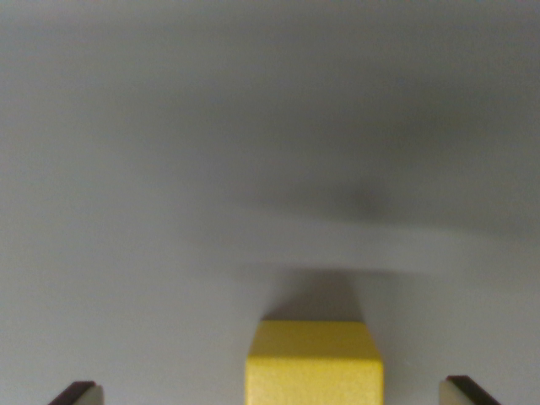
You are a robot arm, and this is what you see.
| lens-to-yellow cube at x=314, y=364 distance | 0.166 m. |
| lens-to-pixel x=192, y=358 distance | 0.211 m. |
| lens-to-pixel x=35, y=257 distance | 0.210 m. |
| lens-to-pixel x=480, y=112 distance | 0.199 m. |
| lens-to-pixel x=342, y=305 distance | 0.207 m. |
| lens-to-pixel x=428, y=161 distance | 0.202 m. |
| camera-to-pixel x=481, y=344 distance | 0.206 m. |
